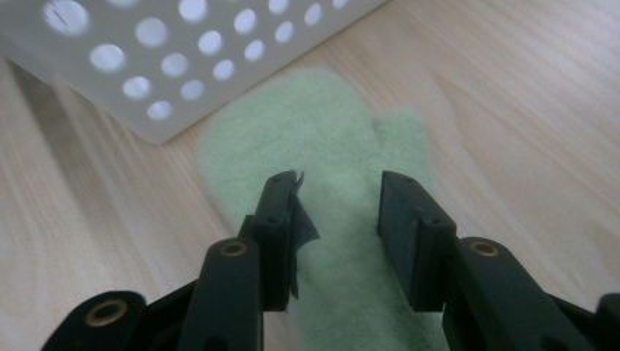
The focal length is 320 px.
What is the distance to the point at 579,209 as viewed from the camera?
0.402 feet

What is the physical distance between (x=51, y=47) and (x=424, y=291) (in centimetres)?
11.3

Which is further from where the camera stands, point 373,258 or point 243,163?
point 243,163

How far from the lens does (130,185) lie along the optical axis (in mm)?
142

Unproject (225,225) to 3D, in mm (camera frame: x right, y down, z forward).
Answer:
(-34, 21, 129)

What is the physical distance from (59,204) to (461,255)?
0.534ft

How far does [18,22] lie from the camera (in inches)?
2.92

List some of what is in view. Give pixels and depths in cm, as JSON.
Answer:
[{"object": "mitten", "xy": [315, 125], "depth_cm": 13.1}]

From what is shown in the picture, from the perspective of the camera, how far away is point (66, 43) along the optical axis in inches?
3.34

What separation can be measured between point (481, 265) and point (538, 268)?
78 mm

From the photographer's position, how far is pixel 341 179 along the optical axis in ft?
0.375

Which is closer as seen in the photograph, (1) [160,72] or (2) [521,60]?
(1) [160,72]

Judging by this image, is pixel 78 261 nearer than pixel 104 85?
No

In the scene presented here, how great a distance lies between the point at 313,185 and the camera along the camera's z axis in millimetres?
116

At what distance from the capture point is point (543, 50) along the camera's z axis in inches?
5.79

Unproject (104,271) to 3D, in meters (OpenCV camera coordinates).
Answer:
(-0.084, 0.040, 0.130)

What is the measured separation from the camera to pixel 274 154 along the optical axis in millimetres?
129

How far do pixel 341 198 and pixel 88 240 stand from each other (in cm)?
11.0
